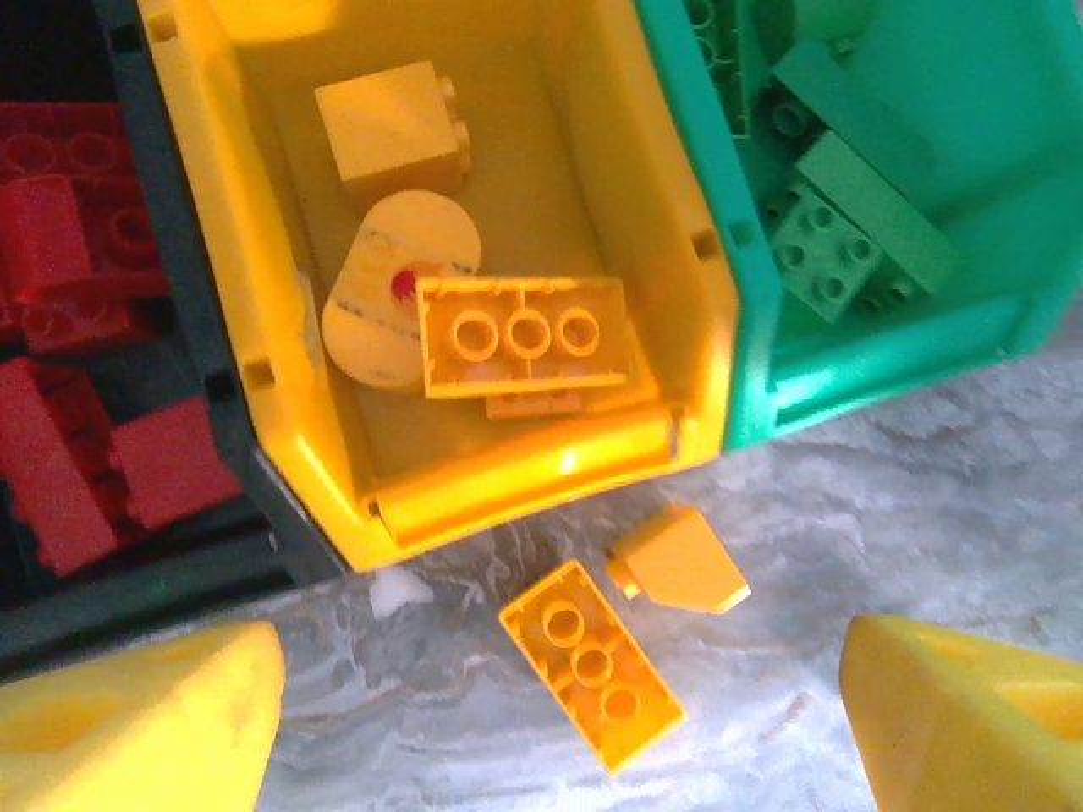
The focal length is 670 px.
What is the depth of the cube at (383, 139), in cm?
21.6
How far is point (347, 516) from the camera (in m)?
0.177
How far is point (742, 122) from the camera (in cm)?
22.8
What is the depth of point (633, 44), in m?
0.171
